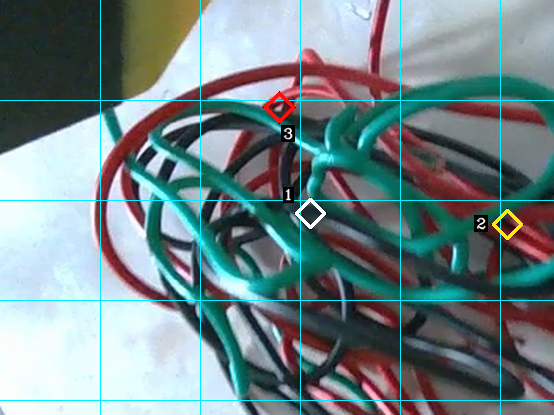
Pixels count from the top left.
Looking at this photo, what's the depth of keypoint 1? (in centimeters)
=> 13.1 centimeters.
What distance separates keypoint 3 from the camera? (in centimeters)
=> 18.7 centimeters.
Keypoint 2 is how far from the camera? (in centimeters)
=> 13.5 centimeters.
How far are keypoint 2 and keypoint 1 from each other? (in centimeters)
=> 4.5 centimeters.
